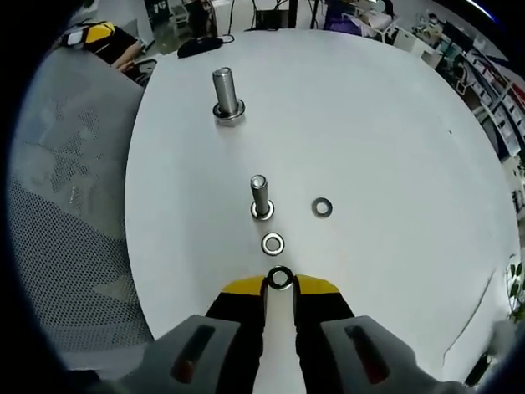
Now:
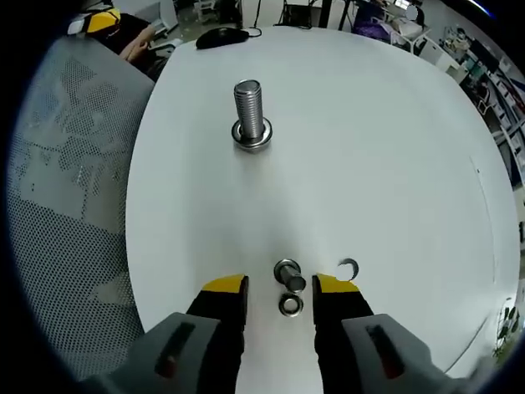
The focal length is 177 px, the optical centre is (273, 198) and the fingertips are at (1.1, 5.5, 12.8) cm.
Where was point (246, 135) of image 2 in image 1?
[223, 110]
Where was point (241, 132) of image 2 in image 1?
[220, 109]
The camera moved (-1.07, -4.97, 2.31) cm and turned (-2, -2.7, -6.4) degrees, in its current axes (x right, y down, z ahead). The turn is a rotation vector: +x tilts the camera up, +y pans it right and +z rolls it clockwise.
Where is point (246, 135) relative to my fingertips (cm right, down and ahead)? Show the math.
Same point in image 1: (223, 110)
Lens distortion: too large to triangulate
Estimated depth ≈ 14.5 cm
Right of the camera ≈ -2.4 cm
Down from the camera ≈ -5.5 cm
From the fingertips = (right, down, depth) - fingertips = (-2.4, -5.5, 14.5) - (1.1, 5.5, 12.8) = (-3.5, -11.0, 1.7) cm
Between the fingers? no
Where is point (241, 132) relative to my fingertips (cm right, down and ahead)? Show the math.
Same point in image 1: (220, 109)
Lens distortion: too large to triangulate
Estimated depth ≈ 14.9 cm
Right of the camera ≈ -2.9 cm
Down from the camera ≈ -5.9 cm
From the fingertips = (right, down, depth) - fingertips = (-2.9, -5.9, 14.9) - (1.1, 5.5, 12.8) = (-4.0, -11.4, 2.1) cm
Between the fingers? no
